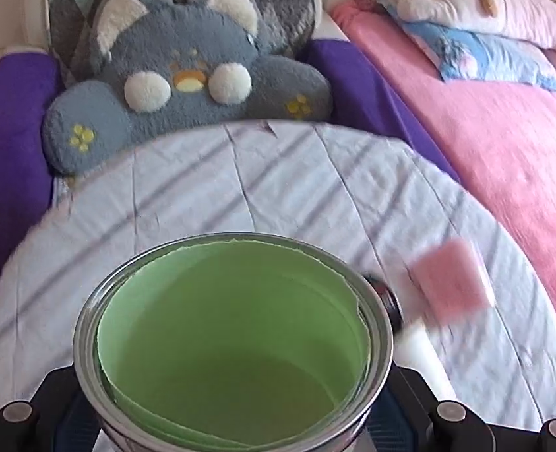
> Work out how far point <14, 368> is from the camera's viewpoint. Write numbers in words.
twenty-five centimetres
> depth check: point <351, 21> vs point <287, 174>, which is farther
point <351, 21>
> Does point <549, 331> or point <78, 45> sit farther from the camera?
point <78, 45>
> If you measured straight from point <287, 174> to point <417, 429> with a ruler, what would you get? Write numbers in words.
thirty-seven centimetres
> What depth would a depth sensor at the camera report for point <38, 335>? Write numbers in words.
twenty-seven centimetres
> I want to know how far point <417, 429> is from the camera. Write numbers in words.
seven centimetres
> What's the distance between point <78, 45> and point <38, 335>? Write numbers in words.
seventy-eight centimetres
